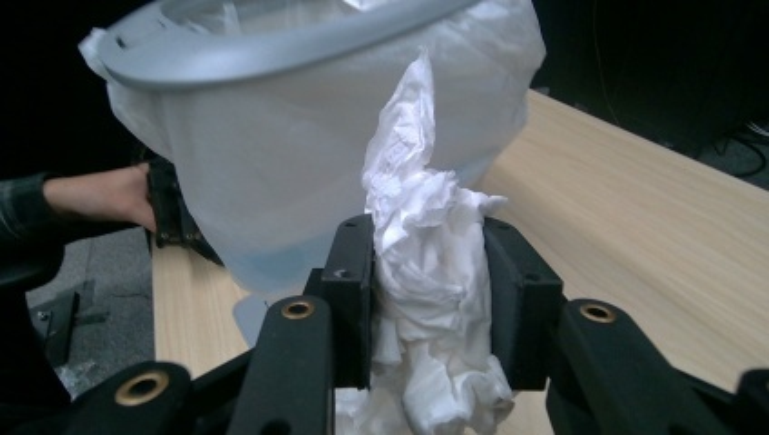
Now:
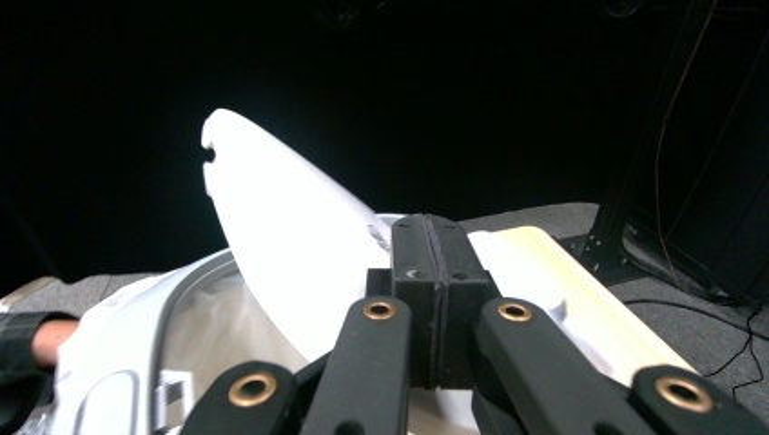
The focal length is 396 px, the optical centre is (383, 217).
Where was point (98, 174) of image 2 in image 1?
[51, 130]
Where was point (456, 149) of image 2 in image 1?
hidden
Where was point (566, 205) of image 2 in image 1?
hidden
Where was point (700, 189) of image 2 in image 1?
[637, 48]
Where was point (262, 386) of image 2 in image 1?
on the gripper
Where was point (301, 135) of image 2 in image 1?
hidden
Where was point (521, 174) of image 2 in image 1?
hidden
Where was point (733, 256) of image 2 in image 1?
[672, 106]
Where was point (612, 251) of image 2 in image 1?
hidden
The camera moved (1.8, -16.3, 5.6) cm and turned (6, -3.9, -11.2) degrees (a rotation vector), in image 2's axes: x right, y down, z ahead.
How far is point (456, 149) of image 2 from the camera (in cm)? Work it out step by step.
Same point in image 1: hidden, so can't triangulate
Depth ≈ 126.7 cm
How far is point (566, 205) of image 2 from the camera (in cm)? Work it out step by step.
Same point in image 1: hidden, so can't triangulate
Depth ≈ 160.9 cm
